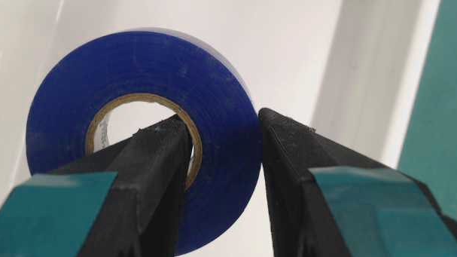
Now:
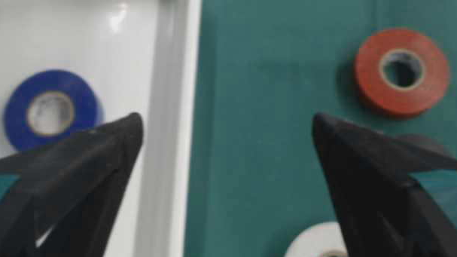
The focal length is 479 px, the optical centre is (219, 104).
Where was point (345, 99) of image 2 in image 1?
out of view
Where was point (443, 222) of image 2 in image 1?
on the gripper
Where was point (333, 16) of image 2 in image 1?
out of view
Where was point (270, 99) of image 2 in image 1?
out of view
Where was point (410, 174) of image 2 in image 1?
on the gripper
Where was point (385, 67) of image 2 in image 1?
out of view
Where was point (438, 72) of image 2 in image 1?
out of view
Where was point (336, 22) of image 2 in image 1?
out of view
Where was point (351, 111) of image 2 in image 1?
out of view
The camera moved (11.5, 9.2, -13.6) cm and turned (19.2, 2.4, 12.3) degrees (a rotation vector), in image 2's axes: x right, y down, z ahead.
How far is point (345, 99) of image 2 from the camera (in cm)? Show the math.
In image 1: out of view, so can't triangulate
Depth ≈ 40.4 cm
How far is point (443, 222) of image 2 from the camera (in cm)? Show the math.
In image 1: it moves with the camera, so can't triangulate
Depth ≈ 8.9 cm
